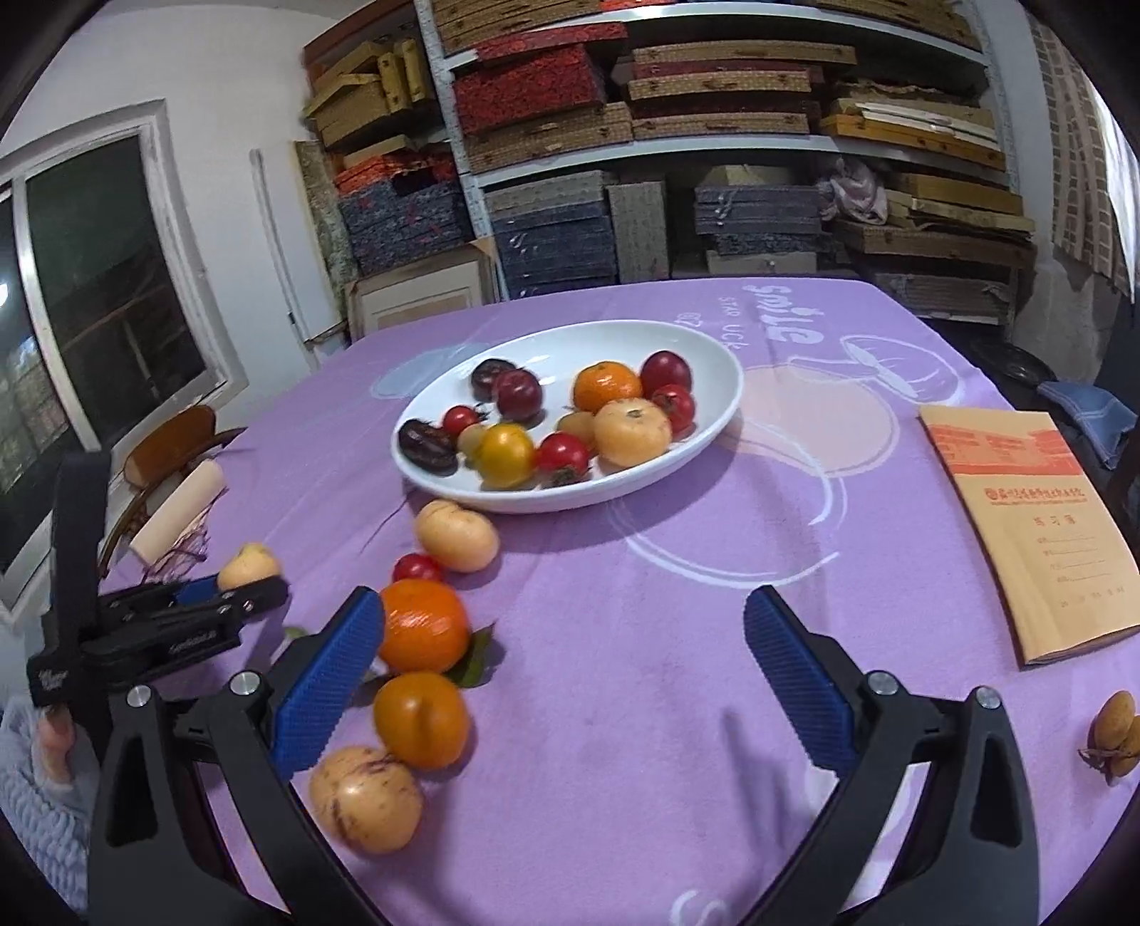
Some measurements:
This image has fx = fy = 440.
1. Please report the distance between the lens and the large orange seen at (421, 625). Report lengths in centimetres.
Roughly 16.6 cm from the viewpoint.
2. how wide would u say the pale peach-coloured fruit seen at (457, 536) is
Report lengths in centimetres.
I'd put it at 3.2 cm.
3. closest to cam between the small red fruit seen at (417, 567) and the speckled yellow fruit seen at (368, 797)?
The speckled yellow fruit is the nearer one.
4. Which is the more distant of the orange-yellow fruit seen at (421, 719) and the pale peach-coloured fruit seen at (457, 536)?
The pale peach-coloured fruit is further away.
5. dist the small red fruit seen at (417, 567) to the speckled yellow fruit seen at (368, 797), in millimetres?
Looks like 120 mm.
